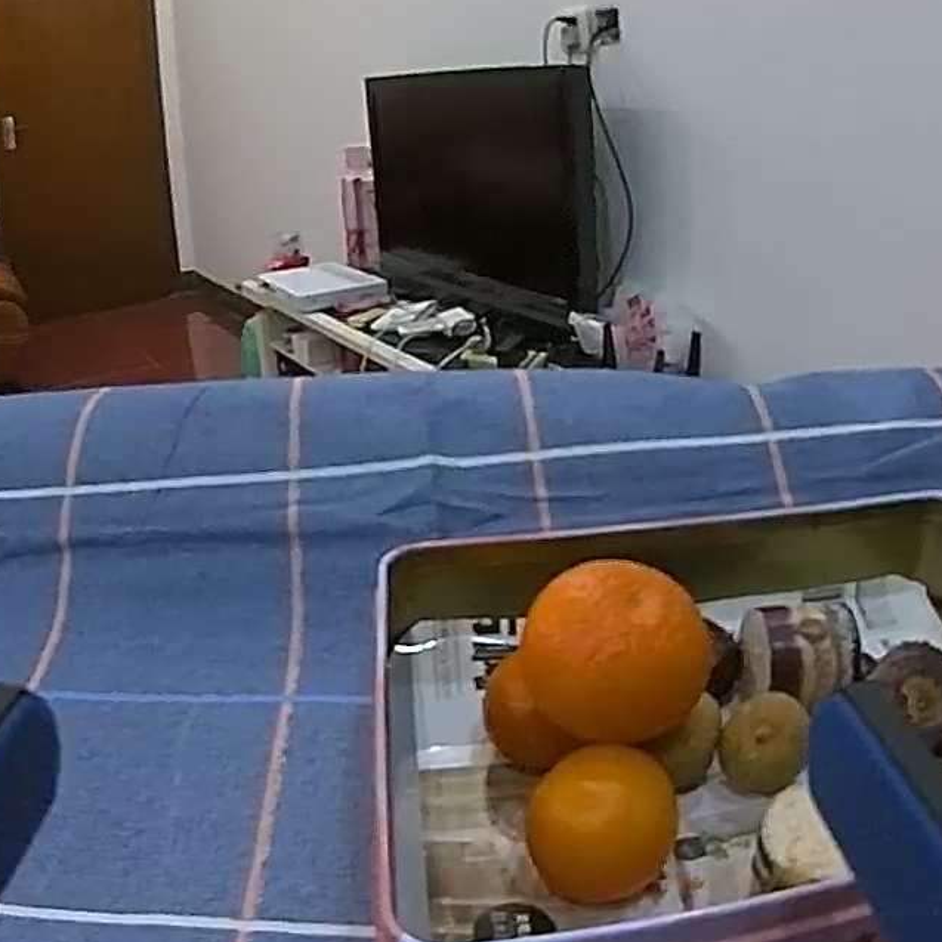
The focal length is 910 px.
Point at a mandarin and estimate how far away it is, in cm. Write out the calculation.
Position in the image: (614, 642)
Endpoints: (522, 652), (710, 652)
Size in pixels = 710 - 522 = 188 px
Actual size ≈ 4.5 cm
Distance from the camera = focal length · actual size / size in pixels = 910 · 4.5 / 188 = 21.8 cm
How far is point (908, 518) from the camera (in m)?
0.28
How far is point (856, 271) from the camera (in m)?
1.22
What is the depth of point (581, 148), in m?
1.52
